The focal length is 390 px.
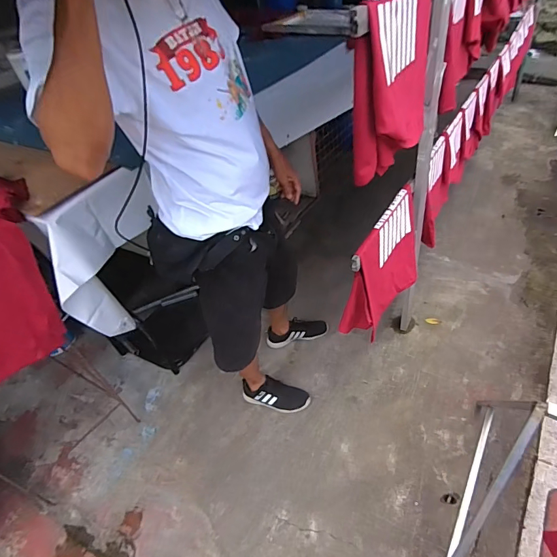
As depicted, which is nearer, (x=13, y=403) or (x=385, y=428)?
(x=385, y=428)

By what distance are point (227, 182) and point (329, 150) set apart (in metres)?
1.504

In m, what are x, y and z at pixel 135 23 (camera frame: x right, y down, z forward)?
(-0.234, -0.431, 0.759)

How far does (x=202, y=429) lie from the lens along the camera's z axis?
150.1cm

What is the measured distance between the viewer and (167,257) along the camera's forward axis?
3.340 feet

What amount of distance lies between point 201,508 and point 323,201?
5.706ft

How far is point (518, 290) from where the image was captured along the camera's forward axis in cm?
169.4

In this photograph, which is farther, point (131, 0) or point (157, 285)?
point (157, 285)

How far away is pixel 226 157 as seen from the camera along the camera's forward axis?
35.68 inches

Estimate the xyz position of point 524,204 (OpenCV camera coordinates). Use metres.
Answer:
(1.469, -0.433, 2.188)

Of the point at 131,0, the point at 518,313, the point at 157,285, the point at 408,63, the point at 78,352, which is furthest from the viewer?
the point at 157,285

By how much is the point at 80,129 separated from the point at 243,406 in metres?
1.146

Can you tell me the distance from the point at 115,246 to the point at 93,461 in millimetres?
813

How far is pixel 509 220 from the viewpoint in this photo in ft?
6.920

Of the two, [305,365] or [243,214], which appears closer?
[243,214]

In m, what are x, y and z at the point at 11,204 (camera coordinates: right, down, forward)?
(-0.657, -0.174, 1.117)

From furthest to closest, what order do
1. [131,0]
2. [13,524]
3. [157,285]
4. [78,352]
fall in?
[157,285]
[78,352]
[13,524]
[131,0]

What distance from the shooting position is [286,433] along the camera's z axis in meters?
1.415

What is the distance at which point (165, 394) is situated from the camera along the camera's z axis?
164.1cm

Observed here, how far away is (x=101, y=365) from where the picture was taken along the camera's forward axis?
1789mm

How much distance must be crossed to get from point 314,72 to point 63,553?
2.081 meters

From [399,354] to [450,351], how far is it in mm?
214

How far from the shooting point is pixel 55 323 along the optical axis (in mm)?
1163
